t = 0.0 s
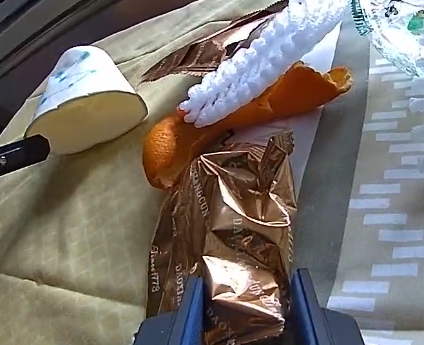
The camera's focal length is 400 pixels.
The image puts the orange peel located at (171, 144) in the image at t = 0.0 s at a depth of 186 mm.
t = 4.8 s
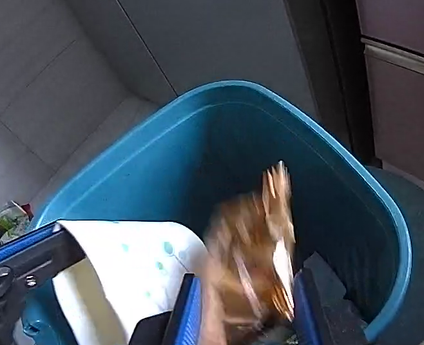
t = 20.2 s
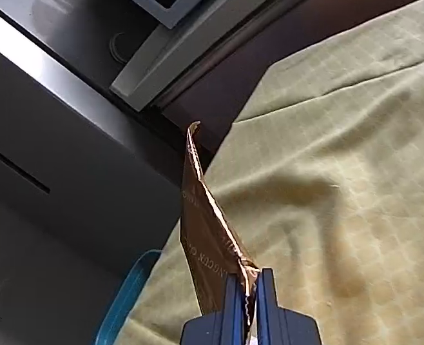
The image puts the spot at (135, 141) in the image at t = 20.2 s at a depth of 846 mm.
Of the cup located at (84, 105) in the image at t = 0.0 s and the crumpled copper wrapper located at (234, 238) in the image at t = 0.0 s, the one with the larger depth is the cup.
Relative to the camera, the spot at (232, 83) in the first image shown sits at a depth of 161 mm.
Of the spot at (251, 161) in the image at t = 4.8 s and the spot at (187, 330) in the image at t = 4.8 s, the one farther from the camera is the spot at (251, 161) in the image at t = 4.8 s.
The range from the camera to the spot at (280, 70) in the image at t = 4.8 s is 643 mm.
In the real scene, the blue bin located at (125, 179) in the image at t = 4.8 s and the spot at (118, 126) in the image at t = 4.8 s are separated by 1189 mm, point to point.
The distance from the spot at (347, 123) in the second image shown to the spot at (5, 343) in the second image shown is 724 mm.
